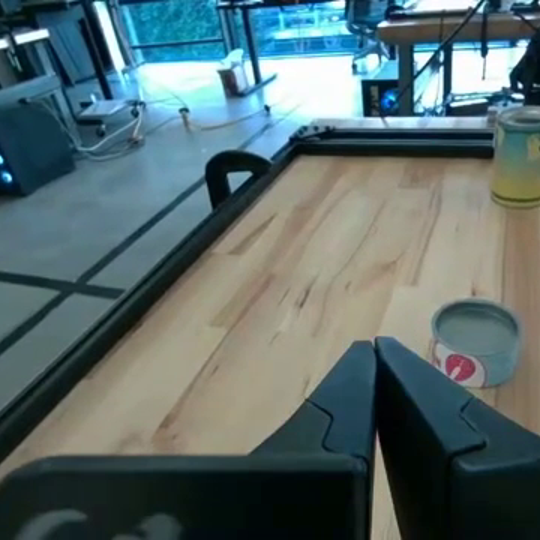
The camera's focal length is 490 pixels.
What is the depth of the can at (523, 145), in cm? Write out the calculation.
Real size ≈ 11.5 cm
Endpoints: (513, 206), (531, 105)
Size in the image = √((531 - 513)² + (206 - 105)²) = 103 px
Depth = focal length × real size / size in the image = 490 × 11.5 / 103 = 54.7 cm
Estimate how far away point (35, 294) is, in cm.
207.1
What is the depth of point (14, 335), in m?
1.85
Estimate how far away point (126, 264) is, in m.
2.19
